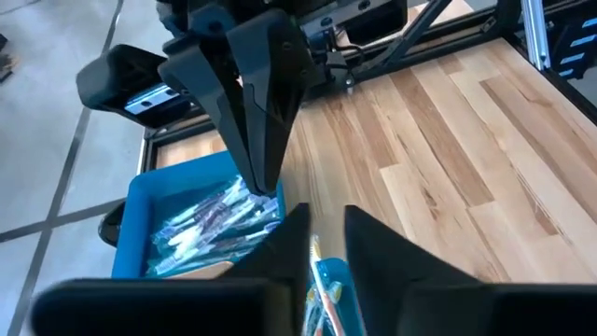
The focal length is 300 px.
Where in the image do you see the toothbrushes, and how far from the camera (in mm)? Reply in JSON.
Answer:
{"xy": [210, 222], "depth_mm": 480}

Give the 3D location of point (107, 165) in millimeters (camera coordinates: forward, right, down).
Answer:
(1943, -1247, -32)

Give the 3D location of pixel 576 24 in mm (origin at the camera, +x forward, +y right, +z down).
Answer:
(577, 531, -281)

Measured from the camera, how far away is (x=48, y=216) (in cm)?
181.8

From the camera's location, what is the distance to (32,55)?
3106 millimetres

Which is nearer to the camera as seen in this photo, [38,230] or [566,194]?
[566,194]

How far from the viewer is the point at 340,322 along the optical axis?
34.6cm

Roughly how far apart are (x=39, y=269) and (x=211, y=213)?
176.0 cm

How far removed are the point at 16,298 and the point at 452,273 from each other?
2.209 meters

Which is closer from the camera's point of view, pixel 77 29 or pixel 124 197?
pixel 124 197

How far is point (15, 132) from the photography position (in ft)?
7.908

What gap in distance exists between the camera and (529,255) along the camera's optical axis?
37.3 centimetres

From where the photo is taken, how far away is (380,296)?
0.072 m

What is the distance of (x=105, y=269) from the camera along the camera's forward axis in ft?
4.976

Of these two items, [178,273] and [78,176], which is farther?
[78,176]

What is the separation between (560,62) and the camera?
64.5 cm

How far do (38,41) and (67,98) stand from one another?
1397mm

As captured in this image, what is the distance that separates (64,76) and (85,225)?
71.51 inches
